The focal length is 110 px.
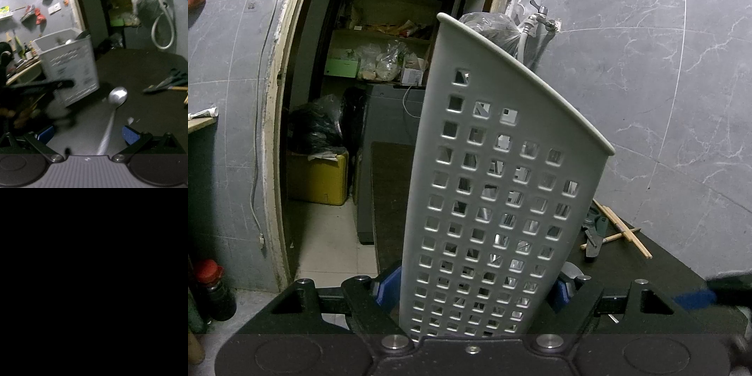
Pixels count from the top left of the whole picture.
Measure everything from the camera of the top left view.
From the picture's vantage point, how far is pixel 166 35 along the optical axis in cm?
59.9

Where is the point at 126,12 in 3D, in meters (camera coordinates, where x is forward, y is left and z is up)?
(1.564, -0.637, 1.576)

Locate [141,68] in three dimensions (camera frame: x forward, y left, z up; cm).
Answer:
(36.9, -18.1, 9.8)

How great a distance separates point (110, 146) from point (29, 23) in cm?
162.4

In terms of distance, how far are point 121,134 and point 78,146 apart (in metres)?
0.07

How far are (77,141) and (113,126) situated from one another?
69 mm

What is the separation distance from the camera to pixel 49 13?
884mm

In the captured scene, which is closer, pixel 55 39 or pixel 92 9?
pixel 55 39

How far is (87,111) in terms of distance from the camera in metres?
0.23

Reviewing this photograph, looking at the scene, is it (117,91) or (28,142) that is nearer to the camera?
(28,142)

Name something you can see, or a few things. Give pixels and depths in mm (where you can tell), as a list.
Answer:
- metal spoon (116, 99): 243 mm
- dark table (151, 130)
- grey perforated basket (70, 69): 227 mm

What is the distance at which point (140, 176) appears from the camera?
3.5cm

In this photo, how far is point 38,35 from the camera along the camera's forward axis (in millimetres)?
1125

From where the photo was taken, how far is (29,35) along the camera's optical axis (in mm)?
1117

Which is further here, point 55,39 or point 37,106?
point 37,106

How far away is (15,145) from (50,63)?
0.17 m

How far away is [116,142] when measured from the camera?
0.515ft

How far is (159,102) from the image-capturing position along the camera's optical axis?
212 mm
